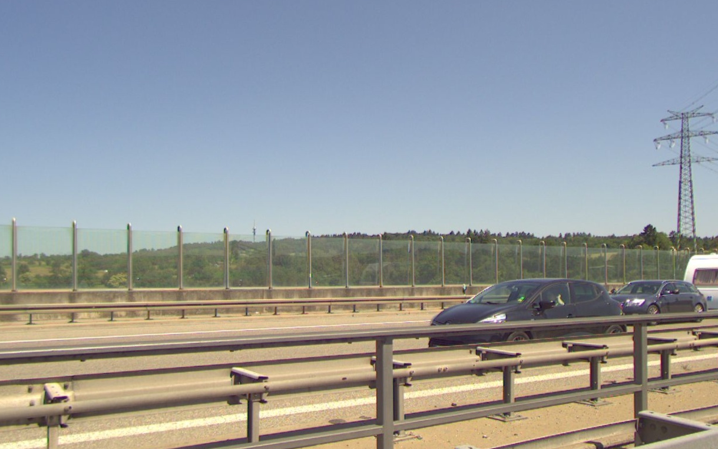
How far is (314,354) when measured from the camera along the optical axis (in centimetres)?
1085

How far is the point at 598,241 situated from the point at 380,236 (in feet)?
58.8

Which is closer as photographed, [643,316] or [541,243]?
[643,316]

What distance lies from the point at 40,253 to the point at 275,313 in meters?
9.02

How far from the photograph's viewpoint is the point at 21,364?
31.1ft

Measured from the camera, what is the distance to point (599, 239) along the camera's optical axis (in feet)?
128

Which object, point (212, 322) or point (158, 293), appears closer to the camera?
point (212, 322)

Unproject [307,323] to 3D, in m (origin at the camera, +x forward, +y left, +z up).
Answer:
(18.54, 1.69, -3.07)

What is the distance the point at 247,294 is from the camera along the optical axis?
967 inches

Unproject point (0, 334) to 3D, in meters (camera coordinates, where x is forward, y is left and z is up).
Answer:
(15.14, 9.82, -2.89)

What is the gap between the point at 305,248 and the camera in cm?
2675

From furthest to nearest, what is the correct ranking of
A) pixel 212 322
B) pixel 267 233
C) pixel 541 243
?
pixel 541 243 > pixel 267 233 > pixel 212 322

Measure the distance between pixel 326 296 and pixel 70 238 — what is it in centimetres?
1056

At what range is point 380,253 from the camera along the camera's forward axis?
28767mm

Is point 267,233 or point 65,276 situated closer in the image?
point 65,276

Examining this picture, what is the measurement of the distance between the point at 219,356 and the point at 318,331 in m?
5.37

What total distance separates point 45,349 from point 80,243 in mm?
10353

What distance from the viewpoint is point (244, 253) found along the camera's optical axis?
5849 cm

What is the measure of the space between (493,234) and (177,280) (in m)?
18.3

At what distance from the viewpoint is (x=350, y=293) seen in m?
26.1

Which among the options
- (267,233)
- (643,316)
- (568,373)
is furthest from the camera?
(267,233)

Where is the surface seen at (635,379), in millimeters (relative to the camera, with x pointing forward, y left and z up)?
(7579, -3526, -1918)

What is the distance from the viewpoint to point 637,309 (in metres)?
4.57
